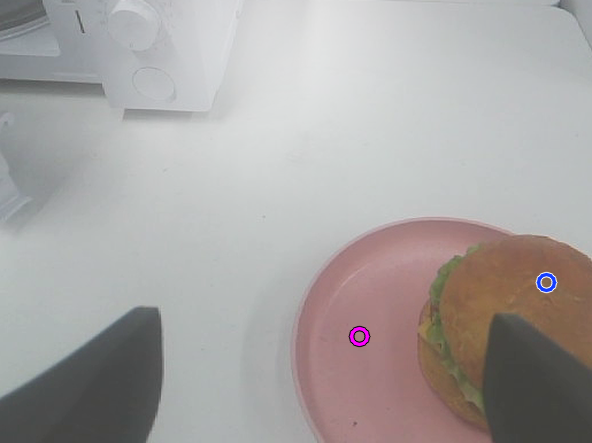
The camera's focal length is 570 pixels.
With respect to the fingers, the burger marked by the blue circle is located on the right.
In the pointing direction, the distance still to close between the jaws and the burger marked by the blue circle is 17 cm.
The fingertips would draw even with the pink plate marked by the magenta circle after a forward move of 23 cm.
